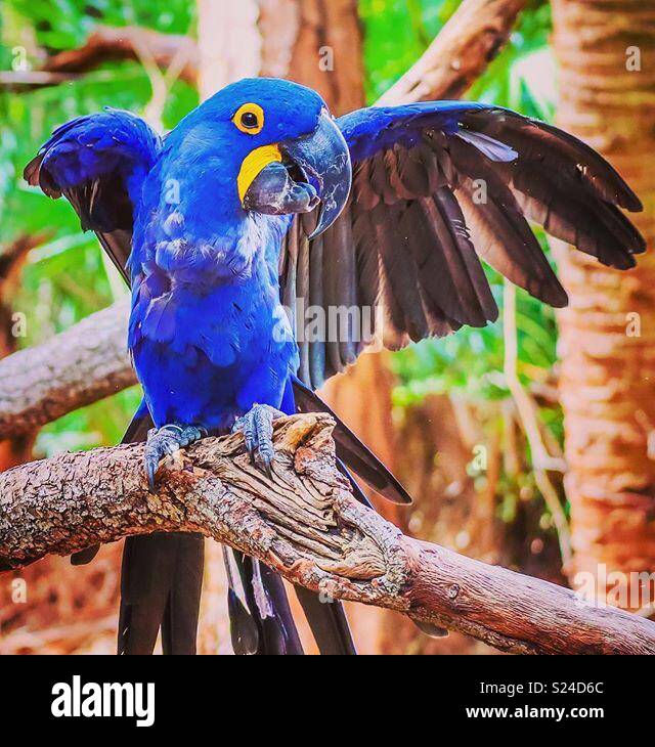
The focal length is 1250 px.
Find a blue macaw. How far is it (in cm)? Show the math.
Position in the image: (316, 248)
Edges: (81, 560), (475, 104)
Apparent size = √((475 - 81)² + (560 - 104)²) = 603 px
Actual size ≈ 56.0 cm
Distance from the camera = focal length × actual size / apparent size = 1250 × 56.0 / 603 = 116.1 cm
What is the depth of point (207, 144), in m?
1.06
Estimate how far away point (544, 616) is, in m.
1.04
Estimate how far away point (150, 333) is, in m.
1.10
